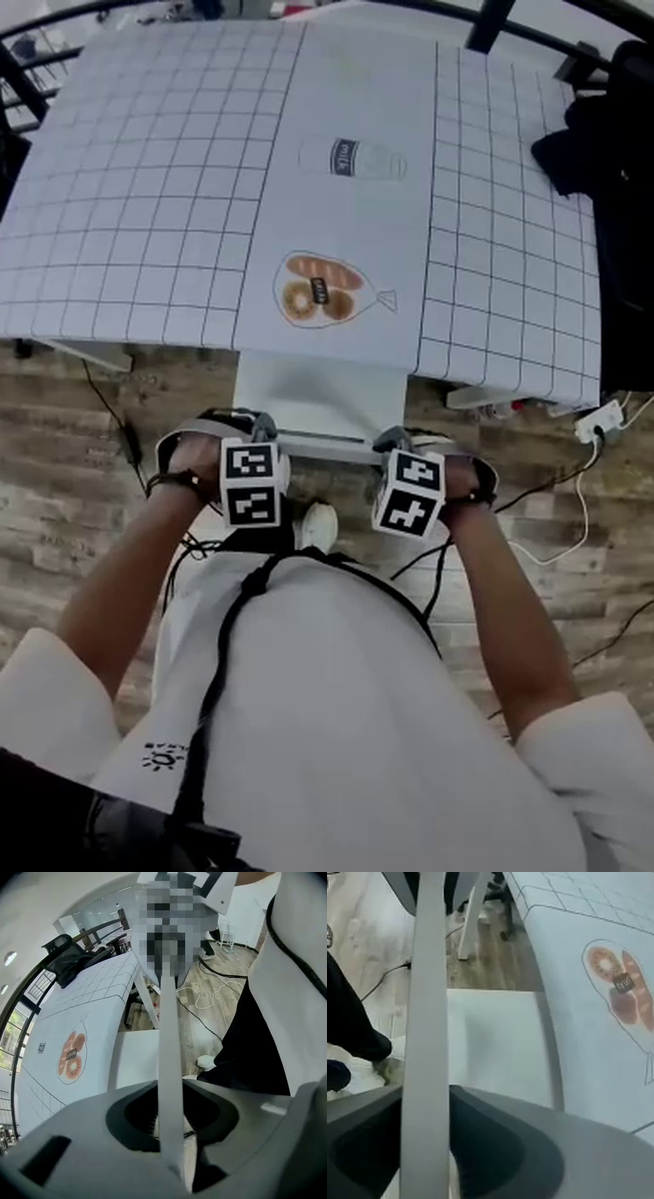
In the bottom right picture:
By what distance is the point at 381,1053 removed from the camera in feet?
2.413

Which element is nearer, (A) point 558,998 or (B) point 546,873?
(A) point 558,998

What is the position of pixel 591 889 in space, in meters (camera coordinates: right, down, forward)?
(0.228, -0.280, 0.343)

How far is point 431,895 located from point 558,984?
0.183m

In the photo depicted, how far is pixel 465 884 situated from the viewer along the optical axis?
13.6cm

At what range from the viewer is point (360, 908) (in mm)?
1002

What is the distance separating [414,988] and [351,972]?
1099 millimetres

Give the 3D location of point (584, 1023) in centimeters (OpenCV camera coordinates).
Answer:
(10.6, -1.0, 22.6)

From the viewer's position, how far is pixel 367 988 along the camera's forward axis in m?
0.879

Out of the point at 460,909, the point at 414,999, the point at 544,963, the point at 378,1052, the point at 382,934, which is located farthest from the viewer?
the point at 460,909

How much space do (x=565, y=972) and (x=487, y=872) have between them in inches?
24.46

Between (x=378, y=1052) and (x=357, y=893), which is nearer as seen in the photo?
(x=378, y=1052)

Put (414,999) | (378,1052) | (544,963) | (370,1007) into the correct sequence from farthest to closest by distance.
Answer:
(370,1007)
(378,1052)
(544,963)
(414,999)

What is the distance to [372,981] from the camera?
898mm

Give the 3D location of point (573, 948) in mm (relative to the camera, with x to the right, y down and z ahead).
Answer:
(118, -112, 260)

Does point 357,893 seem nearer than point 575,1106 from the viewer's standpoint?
No

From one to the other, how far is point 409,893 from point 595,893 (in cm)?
39.3

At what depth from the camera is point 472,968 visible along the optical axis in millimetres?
1092

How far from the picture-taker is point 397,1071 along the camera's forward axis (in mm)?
817

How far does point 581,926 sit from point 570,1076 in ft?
0.729

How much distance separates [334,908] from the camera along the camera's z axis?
939 millimetres

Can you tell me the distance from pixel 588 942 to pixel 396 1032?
852mm

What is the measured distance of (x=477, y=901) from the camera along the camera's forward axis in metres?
0.714
